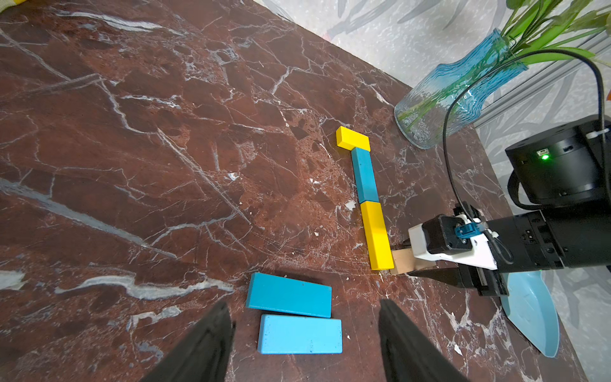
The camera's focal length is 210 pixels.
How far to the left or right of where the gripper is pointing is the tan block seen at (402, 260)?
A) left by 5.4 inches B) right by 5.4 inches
B) right by 5.4 inches
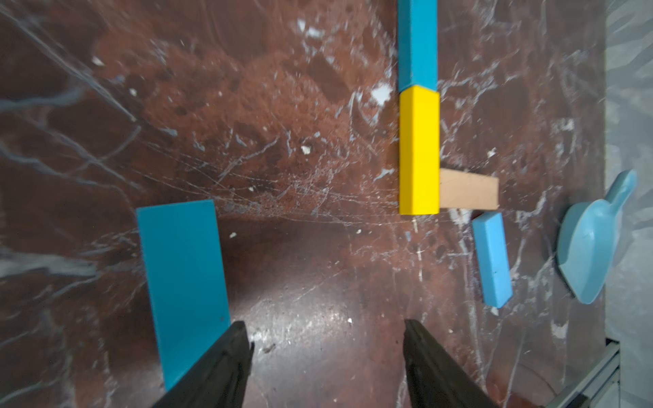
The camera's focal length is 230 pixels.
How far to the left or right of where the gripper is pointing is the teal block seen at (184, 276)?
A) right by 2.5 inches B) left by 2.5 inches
B) left by 2.5 inches
